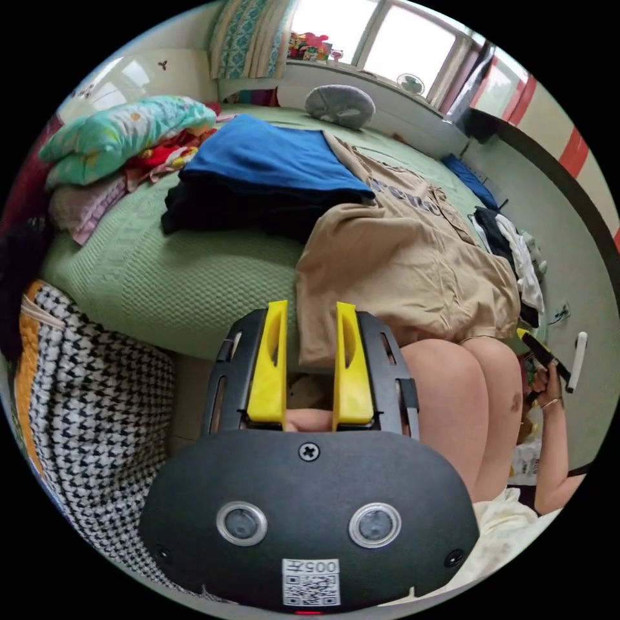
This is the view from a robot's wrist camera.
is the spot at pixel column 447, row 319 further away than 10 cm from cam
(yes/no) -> Yes
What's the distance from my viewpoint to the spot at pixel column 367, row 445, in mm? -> 48 mm
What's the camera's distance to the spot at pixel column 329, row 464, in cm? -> 4.3 cm
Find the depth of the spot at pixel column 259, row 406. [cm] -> 6.4 cm
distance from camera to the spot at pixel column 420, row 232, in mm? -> 313 mm
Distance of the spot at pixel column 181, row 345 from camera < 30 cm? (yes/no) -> Yes
